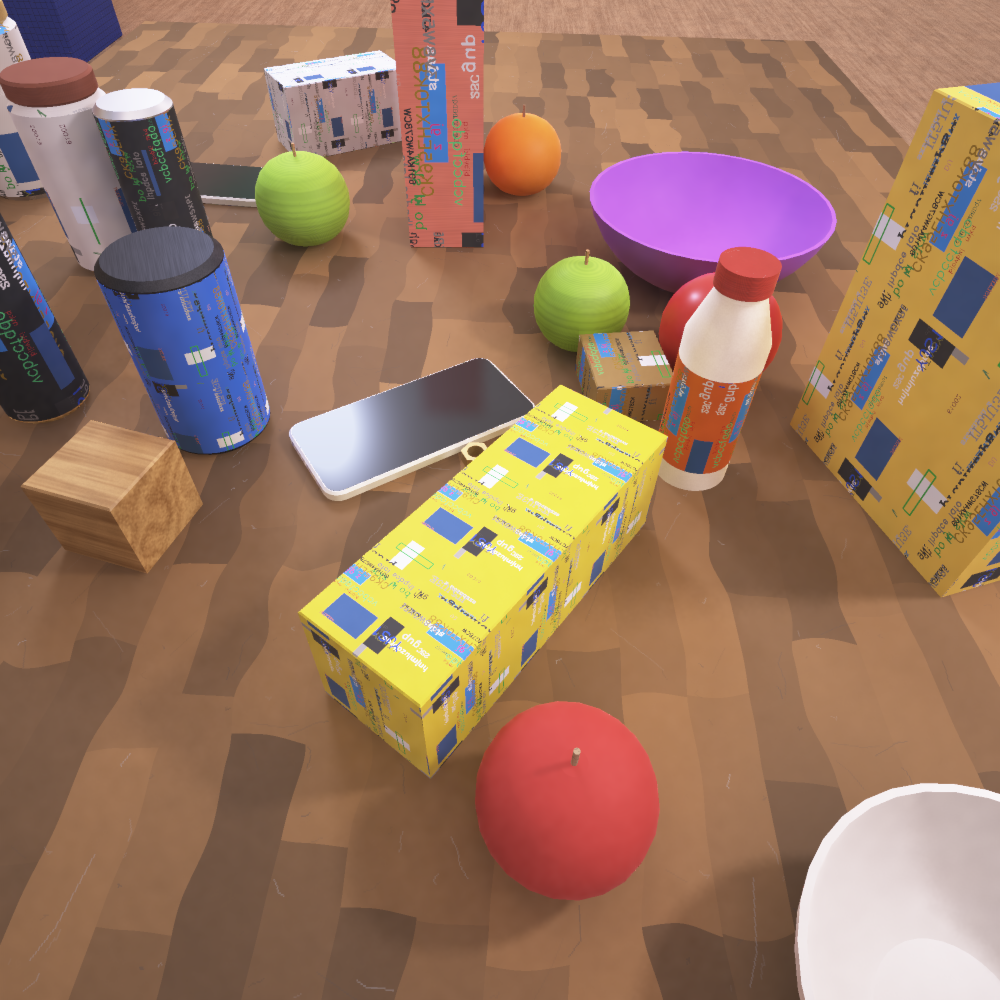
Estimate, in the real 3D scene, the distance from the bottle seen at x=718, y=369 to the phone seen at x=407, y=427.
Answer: 19.6 centimetres.
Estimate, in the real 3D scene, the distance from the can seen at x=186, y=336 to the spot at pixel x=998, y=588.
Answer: 46.4 centimetres.
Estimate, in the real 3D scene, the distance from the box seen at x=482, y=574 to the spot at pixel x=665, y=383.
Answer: 21.9 centimetres.
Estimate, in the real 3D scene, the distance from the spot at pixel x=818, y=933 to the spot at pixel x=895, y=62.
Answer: 382.2 centimetres.
